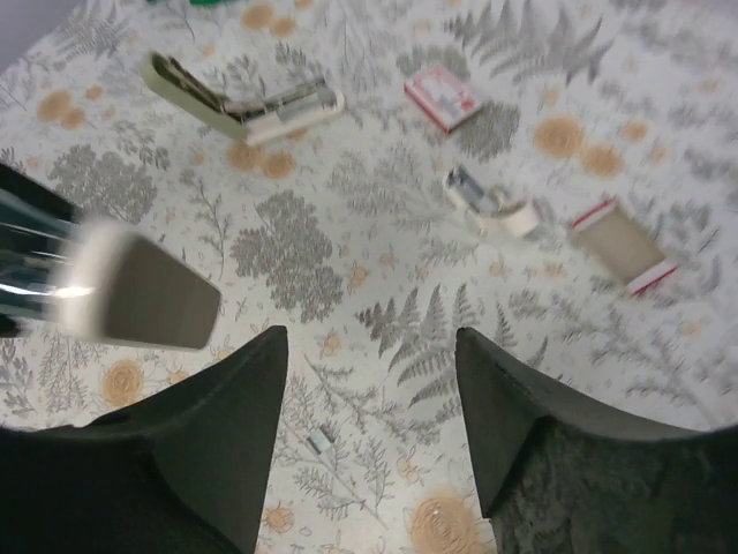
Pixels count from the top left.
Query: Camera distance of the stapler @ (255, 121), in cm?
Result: 41.7 centimetres from the camera.
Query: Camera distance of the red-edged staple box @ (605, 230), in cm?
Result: 33.7 centimetres from the camera.
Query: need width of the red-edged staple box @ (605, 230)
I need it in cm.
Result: Around 4.0 centimetres, I'd say.
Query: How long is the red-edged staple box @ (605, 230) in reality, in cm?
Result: Somewhere around 6.9 centimetres.
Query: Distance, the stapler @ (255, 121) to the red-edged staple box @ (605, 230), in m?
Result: Best guess: 0.315 metres.
